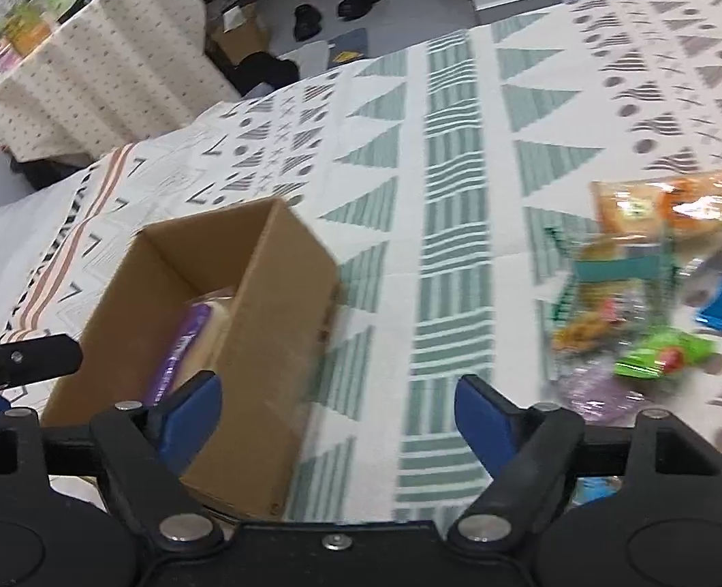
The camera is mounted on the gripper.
Question: Is the point at x=202, y=480 at less than 40cm from the camera? Write 1 for yes and 0 for no.
Answer: 1

Question: Looking at this photo, what's the depth of the point at x=419, y=305, in centimeters? Round it.
Answer: Somewhere near 36cm.

Question: How far does the camera sit from the point at x=299, y=102, in centimeters? Round it.
Answer: It's about 62cm away.

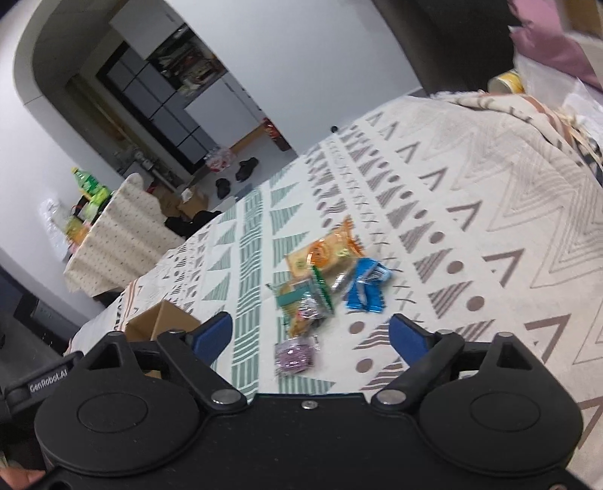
Question: Is the point at x=334, y=266 at less than 50cm from the camera? Write 1 for yes and 0 for no.
Answer: 1

Question: Looking at this photo, what's the depth of the point at x=210, y=448, in centimeters? Round it.
Answer: Somewhere near 4cm.

Question: How far does the camera sit from the point at x=206, y=94, in centimeters? Round it.
Answer: It's about 226cm away.

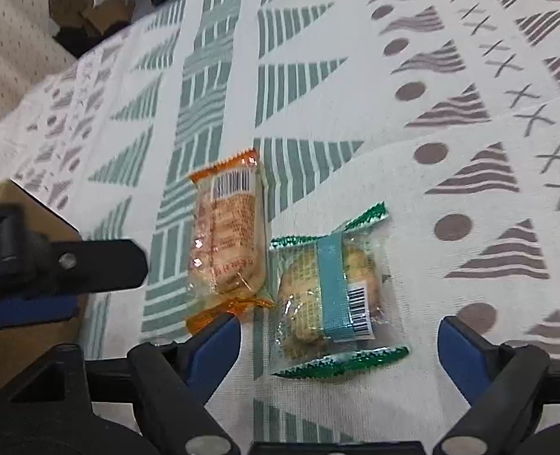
Question: Is the point at x=423, y=285 at less than 10cm from the camera? Write 1 for yes and 0 for no.
Answer: 0

Question: Looking at this photo, what's the depth of the point at x=131, y=269, in centimeters? Round it.
Answer: Somewhere near 13cm.

Question: How far does the camera sit from the point at x=85, y=21, in centimeters? Round it.
Answer: It's about 180cm away.

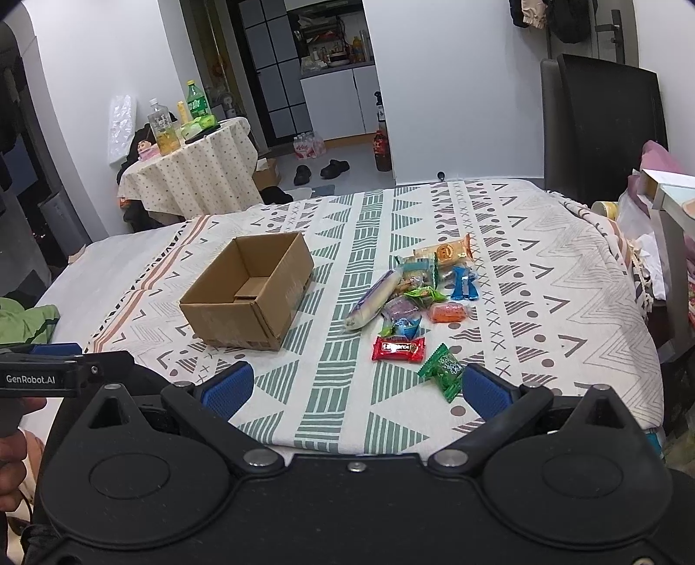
Question: Is the point at x=466, y=72 at less than 70cm from the camera? Write 1 for yes and 0 for no.
Answer: 0

Question: Looking at this photo, what's the depth of the point at x=398, y=310, in centimeters? Round it.
Answer: Somewhere near 48cm.

Question: How far does the camera sit from the point at x=300, y=259, in centimeters? Round it.
Answer: It's about 55cm away.

